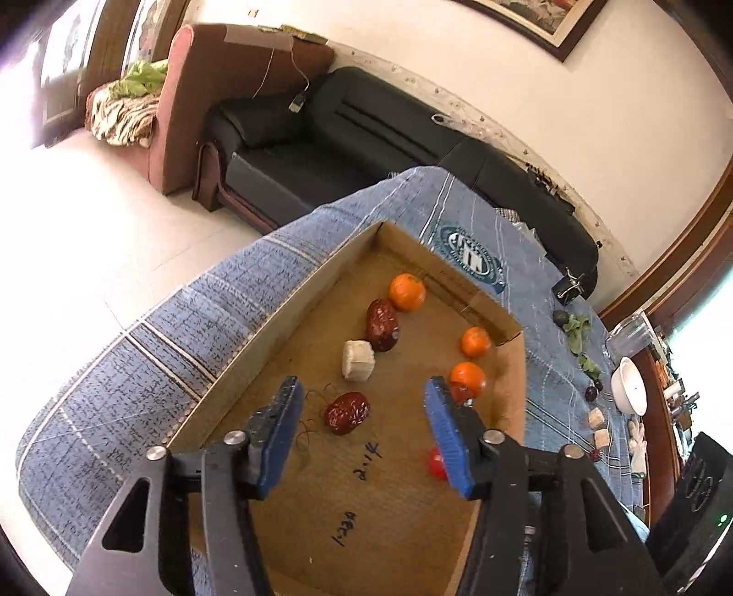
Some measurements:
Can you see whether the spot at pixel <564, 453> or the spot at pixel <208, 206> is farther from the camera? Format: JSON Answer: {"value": "spot at pixel <208, 206>"}
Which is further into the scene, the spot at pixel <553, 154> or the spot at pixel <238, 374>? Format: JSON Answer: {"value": "spot at pixel <553, 154>"}
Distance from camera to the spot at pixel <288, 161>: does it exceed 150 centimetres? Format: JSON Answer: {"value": false}
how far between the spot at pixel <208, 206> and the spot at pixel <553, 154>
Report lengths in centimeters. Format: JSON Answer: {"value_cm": 183.5}
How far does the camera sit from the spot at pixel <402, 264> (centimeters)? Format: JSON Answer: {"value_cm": 29.5}
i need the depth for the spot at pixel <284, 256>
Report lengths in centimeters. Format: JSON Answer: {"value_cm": 22.9}
